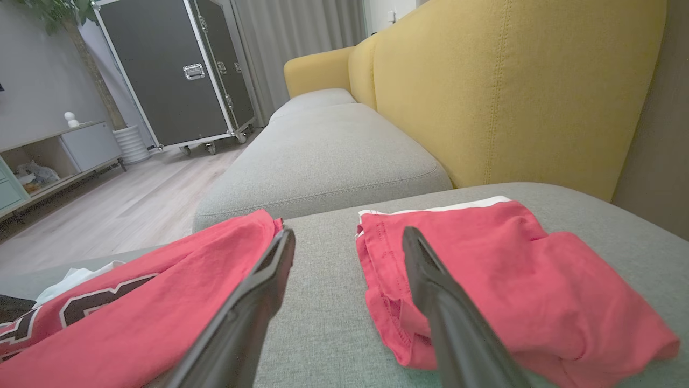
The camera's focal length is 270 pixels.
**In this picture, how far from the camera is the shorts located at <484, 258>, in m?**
About 0.178 meters.

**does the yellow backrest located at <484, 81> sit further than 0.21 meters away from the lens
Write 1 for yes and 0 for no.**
1

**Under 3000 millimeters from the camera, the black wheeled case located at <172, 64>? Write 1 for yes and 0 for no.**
1

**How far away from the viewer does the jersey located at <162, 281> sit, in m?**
Roughly 0.224 meters from the viewpoint.

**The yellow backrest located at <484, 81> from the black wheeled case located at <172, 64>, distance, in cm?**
About 249.2 centimeters.

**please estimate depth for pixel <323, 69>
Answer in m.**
I'd say 2.400 meters.

